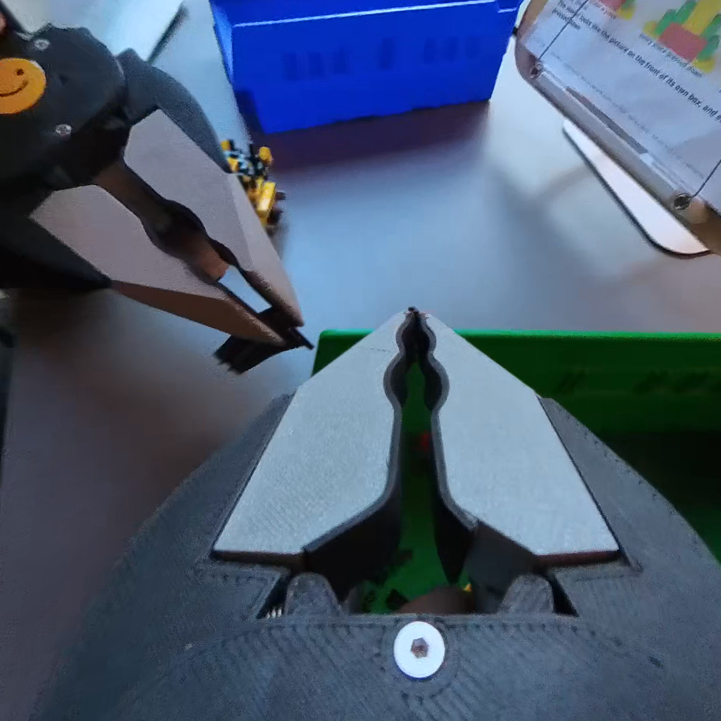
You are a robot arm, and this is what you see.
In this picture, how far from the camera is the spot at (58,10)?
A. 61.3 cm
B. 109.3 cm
A
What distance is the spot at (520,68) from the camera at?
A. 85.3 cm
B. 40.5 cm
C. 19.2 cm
B
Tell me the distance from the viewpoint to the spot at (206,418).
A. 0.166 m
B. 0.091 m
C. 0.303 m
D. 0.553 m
C
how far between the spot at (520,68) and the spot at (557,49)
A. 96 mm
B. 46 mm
B
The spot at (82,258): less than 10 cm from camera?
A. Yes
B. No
B
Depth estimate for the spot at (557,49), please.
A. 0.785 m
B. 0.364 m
B
